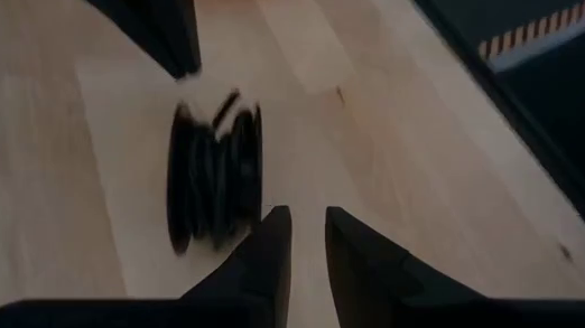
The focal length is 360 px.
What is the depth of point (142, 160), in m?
0.201
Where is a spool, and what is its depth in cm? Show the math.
Location: (212, 179)
Opposite edges: (167, 173), (261, 173)
Apparent span = 261 - 167 = 94 px
Actual span ≈ 3.6 cm
Depth = focal length · actual span / apparent span = 360 · 3.6 / 94 = 13.8 cm
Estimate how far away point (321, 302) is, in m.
0.175
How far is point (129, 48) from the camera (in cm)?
23.5
